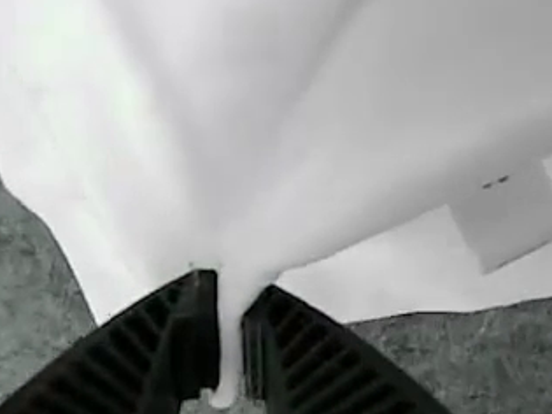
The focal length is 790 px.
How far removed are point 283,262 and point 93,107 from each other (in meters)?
0.04

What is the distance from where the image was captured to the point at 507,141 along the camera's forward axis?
0.14 m

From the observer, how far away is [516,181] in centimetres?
14.5

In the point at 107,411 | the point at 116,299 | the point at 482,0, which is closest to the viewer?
the point at 107,411

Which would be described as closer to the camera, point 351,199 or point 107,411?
point 107,411

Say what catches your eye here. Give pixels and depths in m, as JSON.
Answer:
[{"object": "white shirt", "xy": [419, 18], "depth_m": 0.131}]

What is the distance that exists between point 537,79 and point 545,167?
0.02 metres

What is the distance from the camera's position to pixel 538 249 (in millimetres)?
157

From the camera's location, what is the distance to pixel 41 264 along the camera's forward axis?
0.16m

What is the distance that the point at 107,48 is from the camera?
13.0 cm

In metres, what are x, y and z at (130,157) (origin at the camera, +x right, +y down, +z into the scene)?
(-0.026, -0.009, 0.139)

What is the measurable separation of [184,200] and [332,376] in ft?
0.17

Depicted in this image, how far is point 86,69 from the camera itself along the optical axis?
13.2 cm

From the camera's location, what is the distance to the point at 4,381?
0.17 metres

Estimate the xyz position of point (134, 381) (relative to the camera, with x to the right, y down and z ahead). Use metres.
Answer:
(-0.018, 0.022, 0.103)

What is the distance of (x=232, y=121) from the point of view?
138mm

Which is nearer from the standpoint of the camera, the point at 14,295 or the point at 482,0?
the point at 482,0

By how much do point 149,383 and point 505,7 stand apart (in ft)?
0.27
